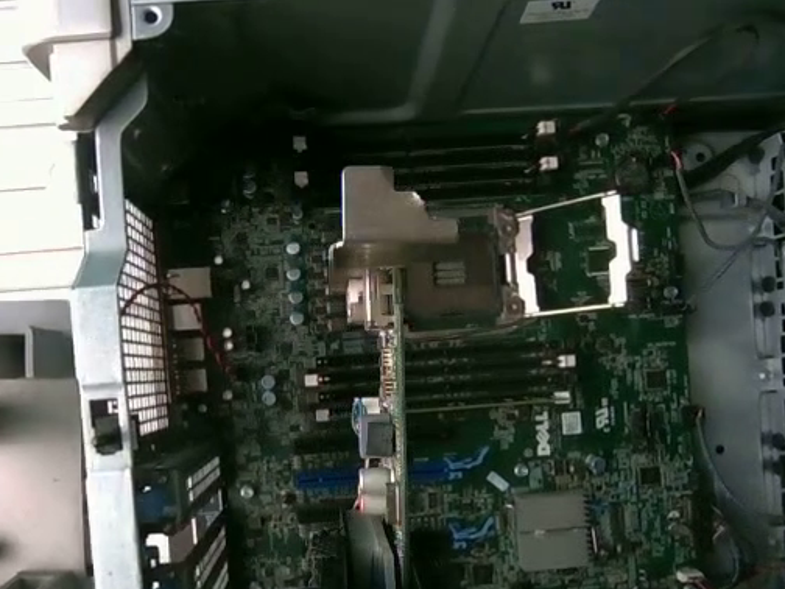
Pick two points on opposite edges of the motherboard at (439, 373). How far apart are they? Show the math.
True size ~ 30.1 cm
Edges: (180, 387), (685, 360)
Size in the image = sqrt((685 - 180)**2 + (387 - 360)**2) = 506 px
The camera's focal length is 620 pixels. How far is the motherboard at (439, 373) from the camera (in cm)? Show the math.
Distance from the camera = focal length * true size / size in the image = 620 * 30.1 / 506 = 36.9 cm
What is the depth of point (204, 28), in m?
0.238
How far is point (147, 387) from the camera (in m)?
0.295
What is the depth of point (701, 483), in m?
0.370
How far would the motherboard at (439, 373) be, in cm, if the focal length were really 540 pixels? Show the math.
Distance from the camera = focal length * true size / size in the image = 540 * 30.1 / 506 = 32.1 cm
